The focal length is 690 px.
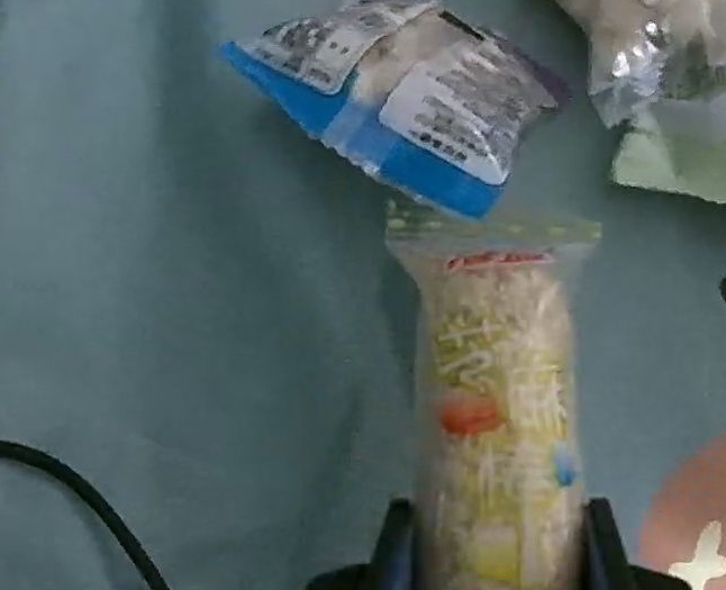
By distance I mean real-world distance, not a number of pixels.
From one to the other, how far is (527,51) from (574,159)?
0.033 metres

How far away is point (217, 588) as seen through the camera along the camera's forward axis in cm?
14.6

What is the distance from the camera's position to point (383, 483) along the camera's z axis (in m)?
0.152

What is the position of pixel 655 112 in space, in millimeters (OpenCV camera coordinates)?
(71, -47, 157)

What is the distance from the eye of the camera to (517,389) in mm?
110

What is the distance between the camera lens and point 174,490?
0.150 m

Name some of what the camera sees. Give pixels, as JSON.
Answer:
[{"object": "blue-edged packet", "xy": [393, 87]}, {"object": "long clear-wrapped rice bar", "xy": [496, 413]}]

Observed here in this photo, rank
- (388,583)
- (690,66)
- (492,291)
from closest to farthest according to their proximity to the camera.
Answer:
(388,583), (492,291), (690,66)

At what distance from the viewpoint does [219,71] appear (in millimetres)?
169

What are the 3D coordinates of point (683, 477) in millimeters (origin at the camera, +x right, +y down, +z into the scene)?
(79, 45, 154)

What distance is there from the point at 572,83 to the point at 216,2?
9.9cm

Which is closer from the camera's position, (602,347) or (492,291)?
(492,291)

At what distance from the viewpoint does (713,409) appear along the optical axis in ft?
0.520

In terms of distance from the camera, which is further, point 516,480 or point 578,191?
point 578,191

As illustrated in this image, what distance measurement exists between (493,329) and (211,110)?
0.095 metres

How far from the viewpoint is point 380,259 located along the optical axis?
0.163 metres

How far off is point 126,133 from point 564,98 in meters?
0.113

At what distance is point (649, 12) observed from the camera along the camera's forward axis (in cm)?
14.7
